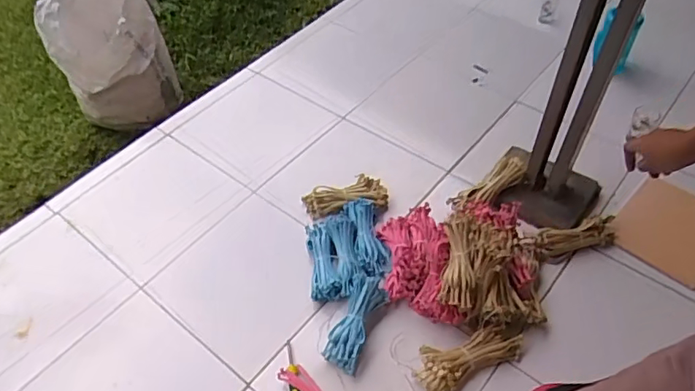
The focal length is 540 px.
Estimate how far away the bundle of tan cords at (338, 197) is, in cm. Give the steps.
Edge pixels: (301, 200), (387, 190)
True size ≈ 23.7 cm
Size in the image = √((387 − 301)² + (200 − 190)²) = 87 px
Distance = focal length × true size ÷ size in the image = 540 × 23.7 ÷ 87 = 147.1 cm
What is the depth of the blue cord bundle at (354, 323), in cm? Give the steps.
Edge pixels: (376, 276), (336, 367)
True size ≈ 22.7 cm
Size in the image = √((376 − 336)² + (367 − 276)²) = 99 px
Distance = focal length × true size ÷ size in the image = 540 × 22.7 ÷ 99 = 123.8 cm
